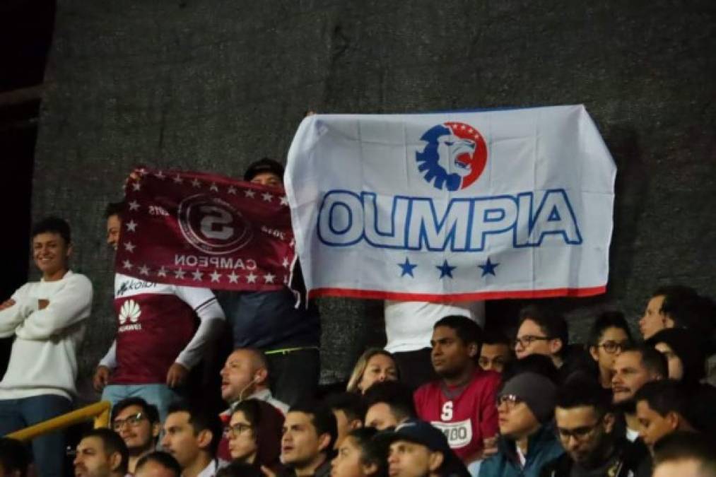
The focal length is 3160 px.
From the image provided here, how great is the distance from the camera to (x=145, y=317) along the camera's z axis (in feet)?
51.0

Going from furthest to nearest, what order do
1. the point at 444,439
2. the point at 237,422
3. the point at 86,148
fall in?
the point at 86,148
the point at 237,422
the point at 444,439

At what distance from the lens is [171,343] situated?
1540 centimetres

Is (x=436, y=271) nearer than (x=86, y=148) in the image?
Yes

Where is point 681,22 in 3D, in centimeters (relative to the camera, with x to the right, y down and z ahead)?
(155, -103, 1507)

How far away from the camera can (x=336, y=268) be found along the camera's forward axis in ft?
48.9

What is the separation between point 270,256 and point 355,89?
1942 mm

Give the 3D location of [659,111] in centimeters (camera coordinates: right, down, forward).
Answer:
(144, -61, 1510)

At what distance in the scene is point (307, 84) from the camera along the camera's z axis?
1747 centimetres

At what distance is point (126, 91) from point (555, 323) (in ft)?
20.1

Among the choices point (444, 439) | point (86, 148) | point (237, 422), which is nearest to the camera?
point (444, 439)

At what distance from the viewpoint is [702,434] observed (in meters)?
8.45

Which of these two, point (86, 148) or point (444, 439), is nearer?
point (444, 439)

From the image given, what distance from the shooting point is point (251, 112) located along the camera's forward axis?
58.7 ft

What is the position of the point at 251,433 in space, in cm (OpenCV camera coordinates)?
(-45, 82, 1319)

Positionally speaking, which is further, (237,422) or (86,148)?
(86,148)

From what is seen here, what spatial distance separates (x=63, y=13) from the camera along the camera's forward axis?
1961 centimetres

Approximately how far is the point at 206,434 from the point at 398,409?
1846mm

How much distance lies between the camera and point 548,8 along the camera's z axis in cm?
1583

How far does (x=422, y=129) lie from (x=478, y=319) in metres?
0.95

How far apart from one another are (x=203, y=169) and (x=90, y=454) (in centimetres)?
463

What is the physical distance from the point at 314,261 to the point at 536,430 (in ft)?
10.9

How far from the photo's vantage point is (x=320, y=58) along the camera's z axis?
57.1 ft
